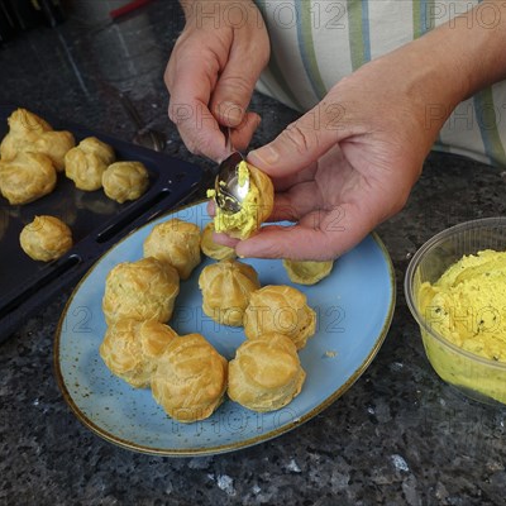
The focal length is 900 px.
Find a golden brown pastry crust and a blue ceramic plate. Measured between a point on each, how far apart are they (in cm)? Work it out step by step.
Golden brown pastry crust: pixel (190, 378), depth ≈ 64.6 cm
Blue ceramic plate: pixel (232, 423), depth ≈ 64.9 cm
Offset in the image plane ≈ 4.4 cm
Depth offset = 64.9 - 64.6 = 0.3 cm
Distance = √(offset in the image plane² + depth offset²) = √(4.4² + 0.3²) = 4.4 cm
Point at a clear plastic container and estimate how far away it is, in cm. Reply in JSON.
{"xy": [501, 372], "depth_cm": 61.1}
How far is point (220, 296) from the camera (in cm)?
72.7
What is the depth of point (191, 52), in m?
0.819
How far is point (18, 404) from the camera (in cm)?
72.9
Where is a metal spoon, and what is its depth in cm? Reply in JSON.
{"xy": [229, 180], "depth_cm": 69.4}
